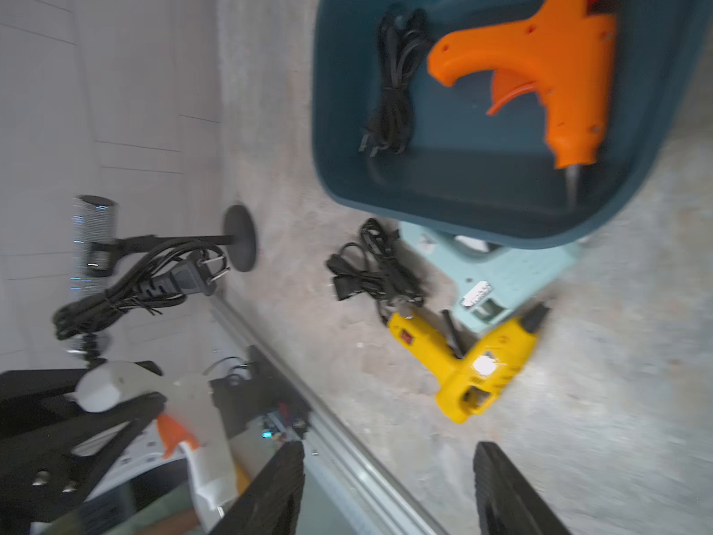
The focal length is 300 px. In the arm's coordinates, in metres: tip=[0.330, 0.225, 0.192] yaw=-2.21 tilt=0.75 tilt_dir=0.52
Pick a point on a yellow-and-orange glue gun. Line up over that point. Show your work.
Yellow-and-orange glue gun: at (550, 54)
Where the gripper would land: (538, 324)
Gap right in the image ≈ 0.000 m
Gap up in the image ≈ 0.154 m
Image right, in the arm's axes = (cos(yaw), sin(yaw)) = (cos(-2.21), sin(-2.21)) = (-0.597, -0.803)
Image up, in the arm's axes = (-sin(yaw), cos(yaw)) = (0.803, -0.597)
Move = gap right × image right + gap up × image up = 0.000 × (-0.597, -0.803) + 0.154 × (0.803, -0.597) = (0.124, -0.092) m
Target = tip + move = (0.330, 0.225) + (0.124, -0.092) = (0.454, 0.133) m
Distance to move = √(0.124² + (-0.092)²) = 0.154 m
Lined up before the move (within 0.02 m)? 0.154 ≥ 0.02, so no
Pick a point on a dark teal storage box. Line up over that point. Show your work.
Dark teal storage box: at (473, 181)
Where the gripper would land: (538, 324)
Gap right in the image ≈ -0.060 m
Gap up in the image ≈ 0.099 m
Image right, in the arm's axes = (cos(yaw), sin(yaw)) = (cos(-2.21), sin(-2.21)) = (-0.597, -0.803)
Image up, in the arm's axes = (-sin(yaw), cos(yaw)) = (0.803, -0.597)
Move = gap right × image right + gap up × image up = -0.060 × (-0.597, -0.803) + 0.099 × (0.803, -0.597) = (0.115, -0.011) m
Target = tip + move = (0.330, 0.225) + (0.115, -0.011) = (0.445, 0.214) m
Distance to move = √(0.115² + (-0.011)²) = 0.116 m
Lined up before the move (within 0.02 m)? 0.116 ≥ 0.02, so no
